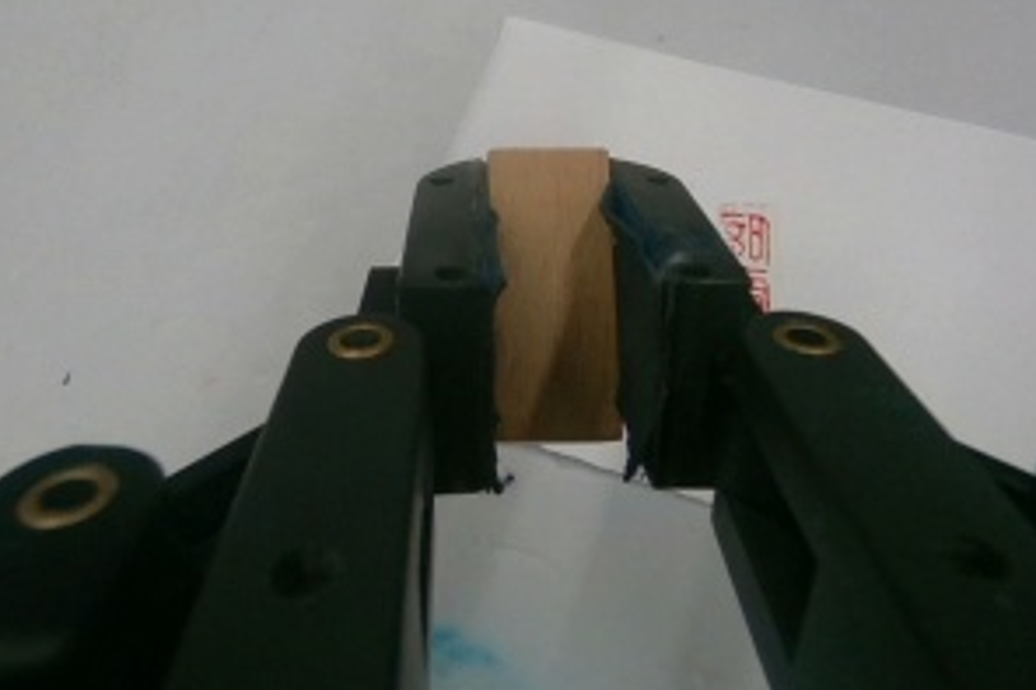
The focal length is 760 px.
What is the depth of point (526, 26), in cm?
19.3
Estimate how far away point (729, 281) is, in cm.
8.2
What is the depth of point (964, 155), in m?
0.171
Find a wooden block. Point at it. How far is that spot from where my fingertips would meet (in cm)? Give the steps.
Where the fingertips would meet: pixel (538, 244), depth ~ 10.8 cm
Wooden block: pixel (547, 183), depth ~ 10.5 cm
Ahead = object depth - fingertip depth = 10.5 - 10.8 = -0.3 cm
Right of the fingertips ~ 0.1 cm
Down from the fingertips ~ -0.8 cm
Total distance = sqrt(ahead**2 + right**2 + down**2) = sqrt((-0.3)**2 + 0.1**2 + (-0.8)**2) = 0.9 cm
